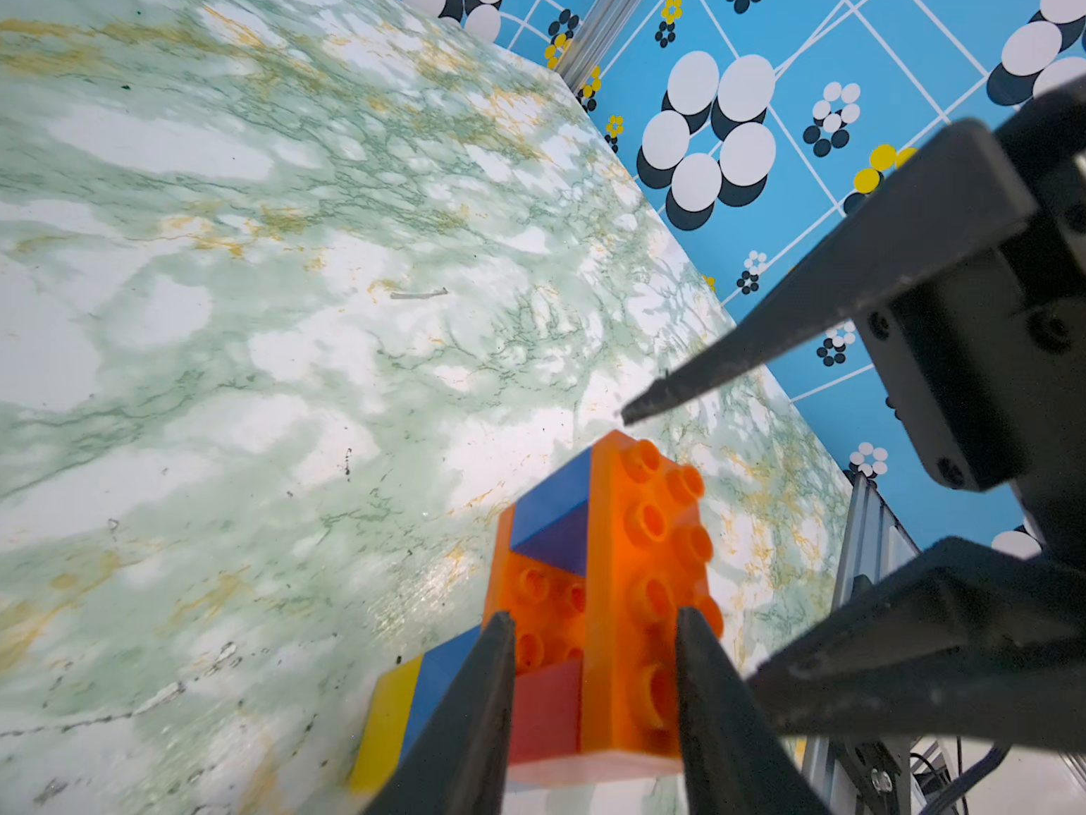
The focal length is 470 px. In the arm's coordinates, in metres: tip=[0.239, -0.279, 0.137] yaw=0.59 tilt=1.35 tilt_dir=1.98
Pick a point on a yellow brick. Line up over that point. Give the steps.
Yellow brick: pixel (390, 704)
Going straight down, the gripper lands at: (584, 634)
Error right in the image ≈ 0.003 m
Error up in the image ≈ 0.008 m, after correcting for the viewing angle (in raw pixels, the point is below the landing spot)
Image right, in the arm's axes = (cos(yaw), sin(yaw)) = (cos(0.59), sin(0.59)) = (0.831, 0.556)
Image up, in the arm's axes = (-sin(yaw), cos(yaw)) = (-0.556, 0.831)
Move = error right · image right + error up · image up = 0.003 · (0.831, 0.556) + 0.008 · (-0.556, 0.831) = (-0.002, 0.008) m
Target = tip + move = (0.239, -0.279) + (-0.002, 0.008) = (0.237, -0.271) m
Distance to move = √((-0.002)² + 0.008²) = 0.008 m
Lined up before the move (within 0.02 m)? 0.008 < 0.02, so yes
